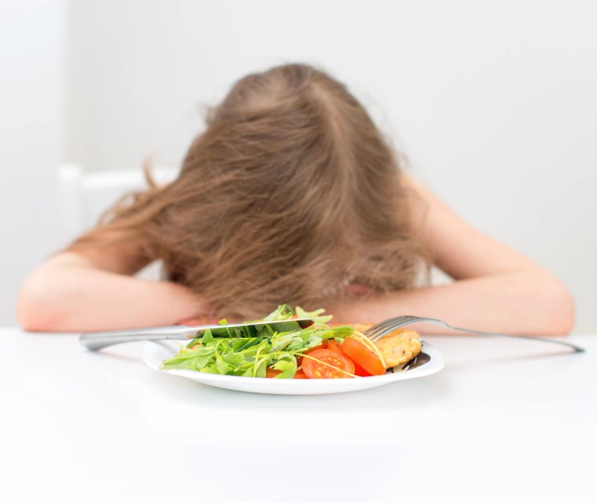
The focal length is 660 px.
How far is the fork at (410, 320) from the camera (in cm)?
74.6
